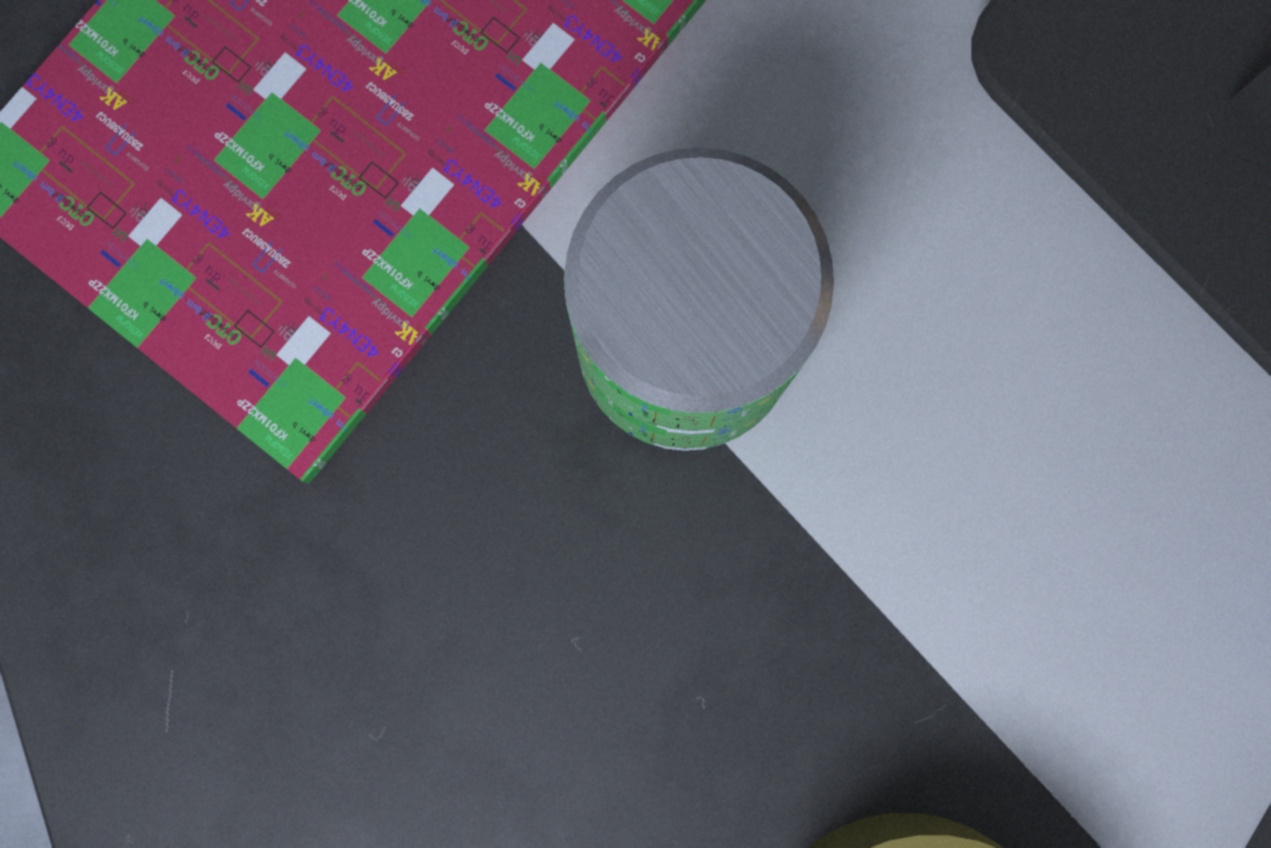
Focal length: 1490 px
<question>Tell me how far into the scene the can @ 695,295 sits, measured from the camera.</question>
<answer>Looks like 40.4 centimetres.</answer>
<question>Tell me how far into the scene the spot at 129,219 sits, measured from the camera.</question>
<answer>Looks like 50.8 centimetres.</answer>
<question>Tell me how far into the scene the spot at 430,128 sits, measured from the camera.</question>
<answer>Looks like 51.2 centimetres.</answer>
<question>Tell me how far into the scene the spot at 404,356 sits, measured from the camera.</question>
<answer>Looks like 50.3 centimetres.</answer>
